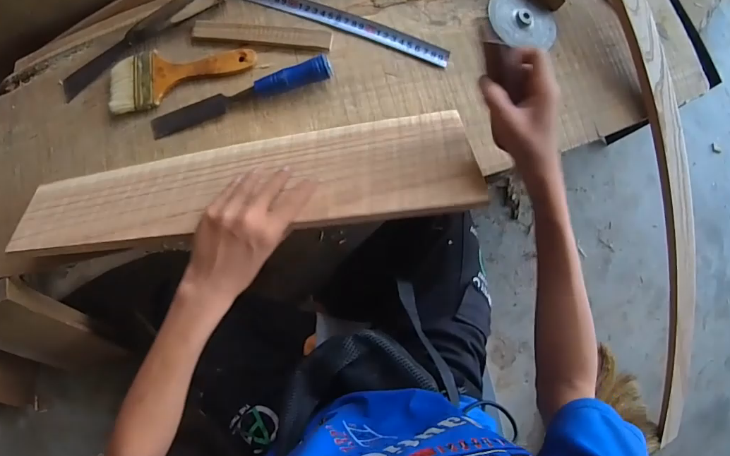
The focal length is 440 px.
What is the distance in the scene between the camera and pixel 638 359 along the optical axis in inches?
27.70

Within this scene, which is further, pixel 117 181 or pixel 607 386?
pixel 607 386

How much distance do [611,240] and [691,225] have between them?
232 millimetres

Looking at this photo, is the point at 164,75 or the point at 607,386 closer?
the point at 164,75

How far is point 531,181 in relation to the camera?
1.153 feet

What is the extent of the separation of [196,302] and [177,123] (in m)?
0.226

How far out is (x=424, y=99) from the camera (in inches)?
18.61

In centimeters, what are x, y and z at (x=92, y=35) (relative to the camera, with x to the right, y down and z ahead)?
(-36.3, -25.9, 46.1)

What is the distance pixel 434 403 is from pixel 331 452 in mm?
113

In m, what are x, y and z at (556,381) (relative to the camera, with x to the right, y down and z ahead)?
(0.174, 0.137, 0.345)

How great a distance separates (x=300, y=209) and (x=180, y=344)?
0.521 ft

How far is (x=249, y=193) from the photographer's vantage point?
38.0 cm

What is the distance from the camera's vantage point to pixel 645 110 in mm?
485

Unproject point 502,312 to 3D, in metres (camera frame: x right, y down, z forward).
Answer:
(0.246, 0.151, 0.736)

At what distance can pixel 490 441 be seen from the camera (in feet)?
0.999

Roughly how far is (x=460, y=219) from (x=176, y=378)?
1.405 feet

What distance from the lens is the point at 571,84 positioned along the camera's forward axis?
480 millimetres

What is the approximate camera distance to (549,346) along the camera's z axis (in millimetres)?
358

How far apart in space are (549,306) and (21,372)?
94.9cm

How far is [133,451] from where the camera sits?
300 millimetres
